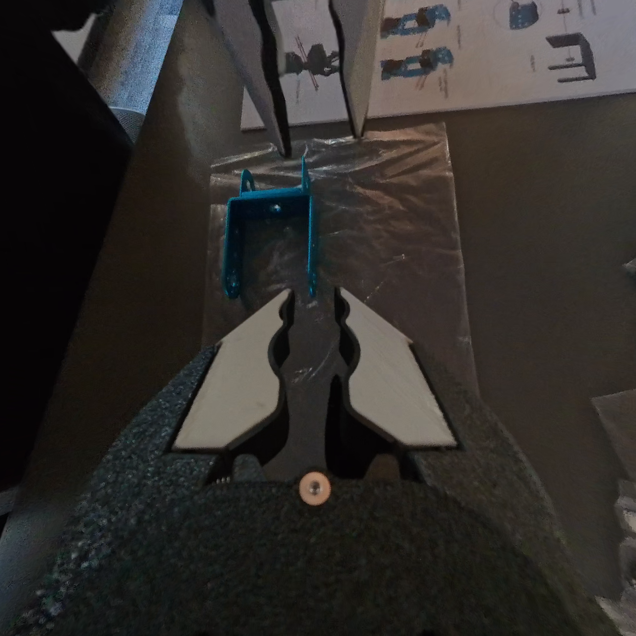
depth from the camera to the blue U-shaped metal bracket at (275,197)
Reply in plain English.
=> Roughly 17.2 cm from the viewpoint.
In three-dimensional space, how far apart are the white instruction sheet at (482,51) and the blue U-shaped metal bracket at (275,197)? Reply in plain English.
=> It's about 19.3 cm.
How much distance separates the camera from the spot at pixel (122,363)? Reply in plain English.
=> Close to 19.1 cm.
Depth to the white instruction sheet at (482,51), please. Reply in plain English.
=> It's about 19.7 cm away.
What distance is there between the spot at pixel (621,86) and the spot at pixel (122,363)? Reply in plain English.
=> Somewhere around 39.2 cm.
